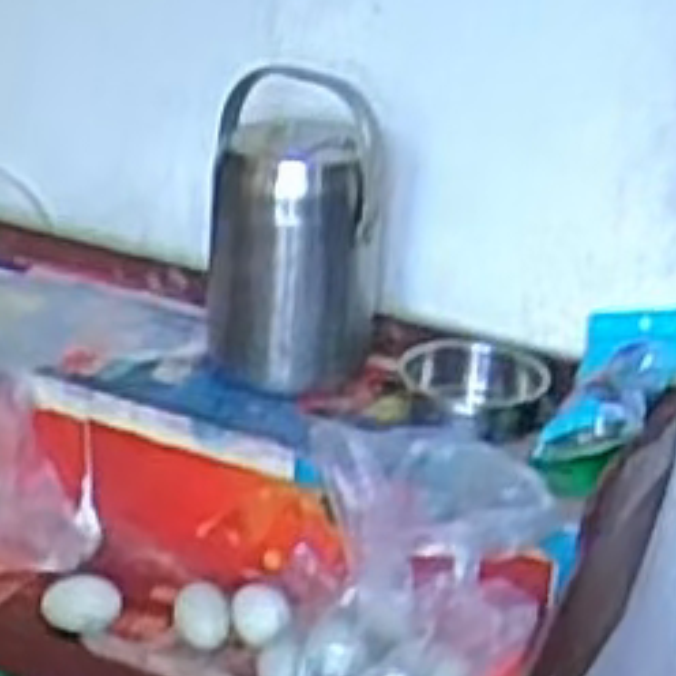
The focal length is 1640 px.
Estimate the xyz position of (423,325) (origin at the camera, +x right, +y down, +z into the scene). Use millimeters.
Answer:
(74, -10, 1422)

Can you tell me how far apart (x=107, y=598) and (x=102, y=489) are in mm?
152

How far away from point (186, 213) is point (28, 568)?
0.521 meters

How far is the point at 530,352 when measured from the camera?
53.71 inches

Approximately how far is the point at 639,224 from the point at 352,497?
1.086 ft

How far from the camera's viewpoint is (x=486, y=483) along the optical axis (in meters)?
1.183

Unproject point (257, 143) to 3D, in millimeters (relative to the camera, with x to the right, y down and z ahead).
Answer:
(-68, -163, 1388)

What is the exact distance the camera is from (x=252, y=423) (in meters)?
1.306

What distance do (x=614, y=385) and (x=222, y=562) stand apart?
34.9 centimetres

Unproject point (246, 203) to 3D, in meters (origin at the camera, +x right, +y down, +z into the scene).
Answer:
(-0.072, -0.106, 1.297)

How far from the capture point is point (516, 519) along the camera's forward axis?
1.150 meters

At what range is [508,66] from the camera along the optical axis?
139.9 centimetres

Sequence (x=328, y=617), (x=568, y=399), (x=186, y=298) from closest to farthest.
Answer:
(x=328, y=617), (x=568, y=399), (x=186, y=298)

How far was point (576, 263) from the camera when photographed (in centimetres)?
135.7

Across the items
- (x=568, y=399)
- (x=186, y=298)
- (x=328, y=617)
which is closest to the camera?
(x=328, y=617)

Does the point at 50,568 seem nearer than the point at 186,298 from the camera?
Yes

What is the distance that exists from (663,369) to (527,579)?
8.69 inches

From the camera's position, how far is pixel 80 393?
1355 mm

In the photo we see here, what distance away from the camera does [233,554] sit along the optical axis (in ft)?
4.398

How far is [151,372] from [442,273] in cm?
26.4

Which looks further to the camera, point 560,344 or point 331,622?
point 560,344

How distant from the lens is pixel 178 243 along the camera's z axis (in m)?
1.788

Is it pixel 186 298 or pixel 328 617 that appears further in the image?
pixel 186 298
